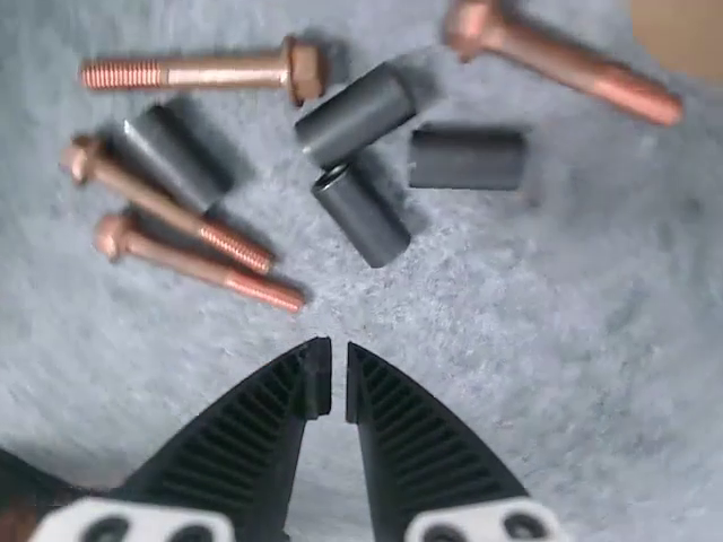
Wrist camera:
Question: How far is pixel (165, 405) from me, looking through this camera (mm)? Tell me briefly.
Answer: Roughly 230 mm from the viewpoint.

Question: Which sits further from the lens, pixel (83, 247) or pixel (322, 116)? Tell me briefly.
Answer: pixel (83, 247)

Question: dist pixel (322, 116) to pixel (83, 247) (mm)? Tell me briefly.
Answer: I'd say 107 mm.

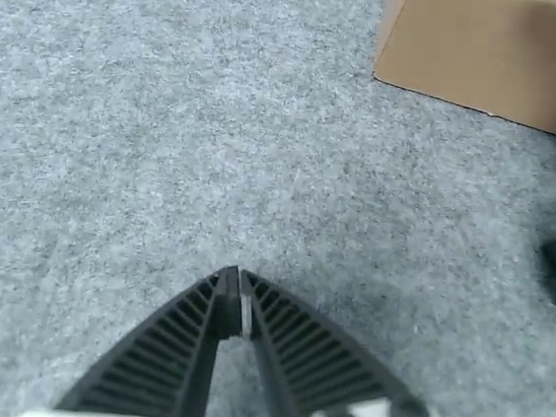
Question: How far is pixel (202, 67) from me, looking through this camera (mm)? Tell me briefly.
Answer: Roughly 211 mm from the viewpoint.

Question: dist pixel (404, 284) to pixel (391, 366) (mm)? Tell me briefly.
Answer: I'd say 32 mm.

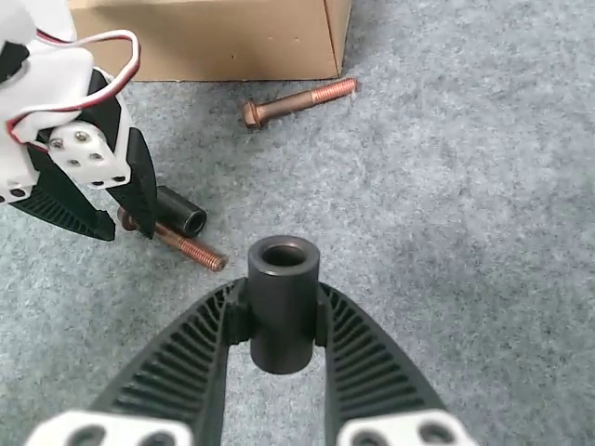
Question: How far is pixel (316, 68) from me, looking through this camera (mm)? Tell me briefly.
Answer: Roughly 268 mm from the viewpoint.

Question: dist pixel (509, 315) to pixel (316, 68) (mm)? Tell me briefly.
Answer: I'd say 179 mm.

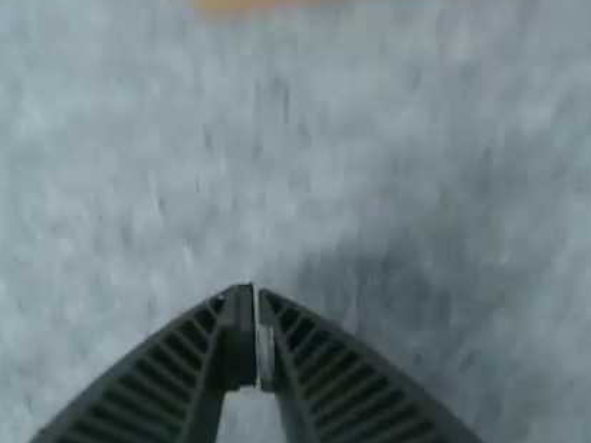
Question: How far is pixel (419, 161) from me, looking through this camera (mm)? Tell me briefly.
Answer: Roughly 199 mm from the viewpoint.

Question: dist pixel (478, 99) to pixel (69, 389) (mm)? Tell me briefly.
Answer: I'd say 149 mm.

